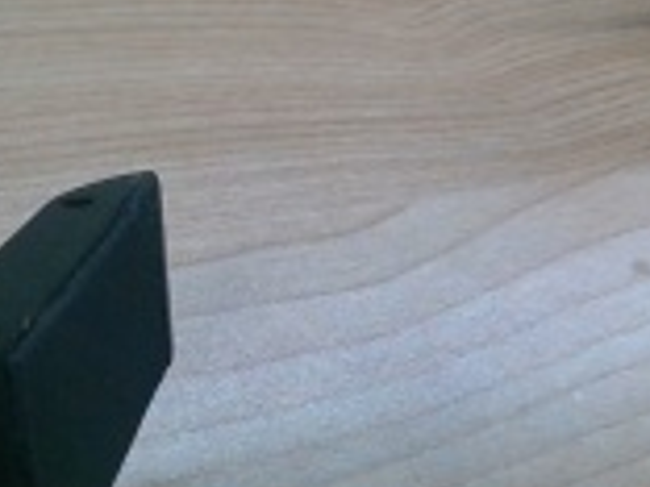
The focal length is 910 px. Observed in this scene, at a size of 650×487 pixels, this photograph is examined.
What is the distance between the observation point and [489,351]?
140 millimetres

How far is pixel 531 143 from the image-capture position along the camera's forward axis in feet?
0.536

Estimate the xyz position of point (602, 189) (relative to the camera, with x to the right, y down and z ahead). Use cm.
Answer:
(5.0, -1.0, 16.0)

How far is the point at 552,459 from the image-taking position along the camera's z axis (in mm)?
132

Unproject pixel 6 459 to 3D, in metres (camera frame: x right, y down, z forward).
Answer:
(-0.023, 0.016, 0.068)

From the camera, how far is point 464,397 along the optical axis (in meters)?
0.136

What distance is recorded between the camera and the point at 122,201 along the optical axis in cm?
8.8

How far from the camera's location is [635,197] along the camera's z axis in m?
0.160

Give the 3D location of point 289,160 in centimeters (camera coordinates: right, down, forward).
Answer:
(-0.6, -1.4, 15.5)

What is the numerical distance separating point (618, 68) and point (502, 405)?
0.079 meters

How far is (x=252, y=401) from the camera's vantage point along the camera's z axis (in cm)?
13.2

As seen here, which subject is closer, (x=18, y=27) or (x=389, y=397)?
(x=389, y=397)

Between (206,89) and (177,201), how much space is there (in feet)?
0.080

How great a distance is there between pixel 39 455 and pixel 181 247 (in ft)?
0.247

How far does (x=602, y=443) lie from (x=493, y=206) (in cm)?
4.4

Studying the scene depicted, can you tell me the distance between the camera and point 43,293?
73 mm

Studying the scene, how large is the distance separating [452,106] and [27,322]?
0.365ft

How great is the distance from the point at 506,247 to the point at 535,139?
2.6 centimetres

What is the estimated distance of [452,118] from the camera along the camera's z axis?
16.4 centimetres

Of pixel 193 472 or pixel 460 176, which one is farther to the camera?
pixel 460 176

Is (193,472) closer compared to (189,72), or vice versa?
(193,472)
